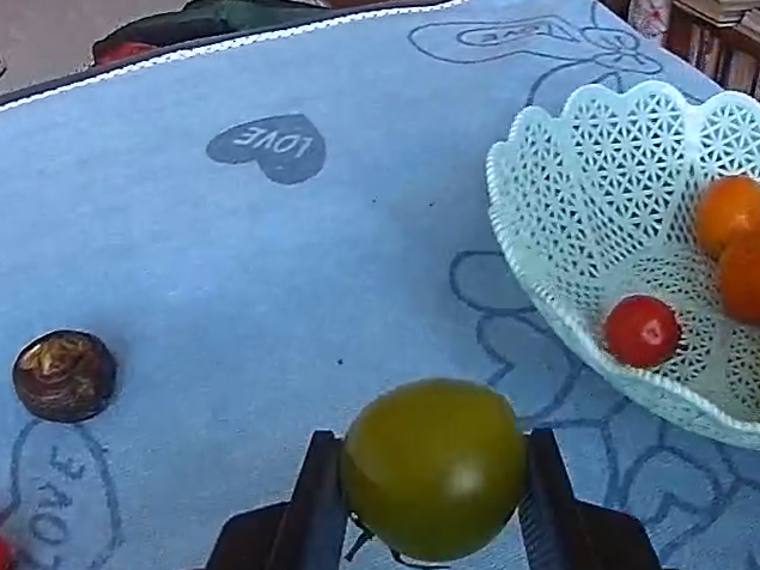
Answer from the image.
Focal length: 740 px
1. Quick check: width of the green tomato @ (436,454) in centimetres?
2.8
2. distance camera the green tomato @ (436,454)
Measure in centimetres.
10.6
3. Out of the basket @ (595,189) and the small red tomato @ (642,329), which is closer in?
small red tomato
